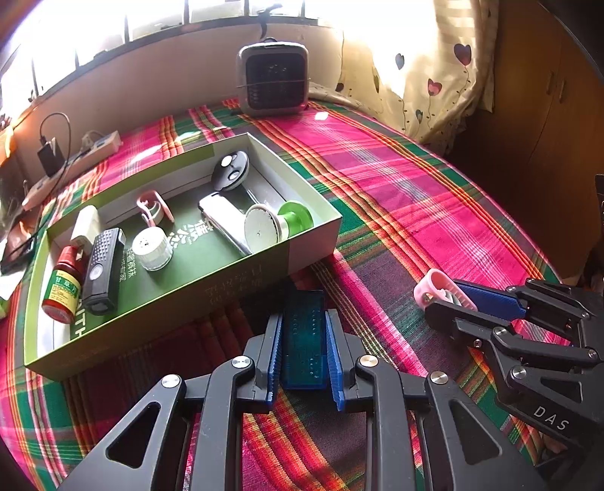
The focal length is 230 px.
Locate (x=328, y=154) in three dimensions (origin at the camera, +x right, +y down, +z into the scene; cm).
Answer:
(3.2, -12.1, 25.5)

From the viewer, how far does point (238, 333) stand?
125 mm

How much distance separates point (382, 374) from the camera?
0.228ft

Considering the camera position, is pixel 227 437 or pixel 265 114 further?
pixel 265 114

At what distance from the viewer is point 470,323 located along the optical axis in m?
0.095

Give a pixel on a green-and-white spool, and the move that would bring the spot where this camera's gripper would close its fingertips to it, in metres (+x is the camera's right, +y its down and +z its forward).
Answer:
[278,225], offset (-0.012, -0.051, -0.009)

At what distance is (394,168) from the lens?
247 mm

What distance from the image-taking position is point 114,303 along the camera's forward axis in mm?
115

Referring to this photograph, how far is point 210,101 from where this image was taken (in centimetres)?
42.4

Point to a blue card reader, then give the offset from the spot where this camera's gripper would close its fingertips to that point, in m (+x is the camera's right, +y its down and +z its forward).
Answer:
(304, 340), offset (0.002, 0.006, -0.021)

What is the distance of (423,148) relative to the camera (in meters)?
0.303

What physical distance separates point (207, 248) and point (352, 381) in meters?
0.132

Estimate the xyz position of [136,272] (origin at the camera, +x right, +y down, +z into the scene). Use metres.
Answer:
(-0.123, 0.012, 0.141)

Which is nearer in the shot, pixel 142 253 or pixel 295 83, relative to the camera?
pixel 142 253

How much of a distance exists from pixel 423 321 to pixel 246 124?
0.349m

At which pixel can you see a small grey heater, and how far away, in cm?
(274,83), 29.2 cm

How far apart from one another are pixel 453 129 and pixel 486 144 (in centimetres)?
14.2

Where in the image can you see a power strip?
[72,161]

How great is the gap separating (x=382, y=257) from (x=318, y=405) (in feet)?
0.362

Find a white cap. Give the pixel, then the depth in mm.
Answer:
(153, 250), 132 mm

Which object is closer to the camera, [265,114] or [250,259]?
[250,259]

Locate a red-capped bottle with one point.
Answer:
(62,289)

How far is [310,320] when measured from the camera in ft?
0.379
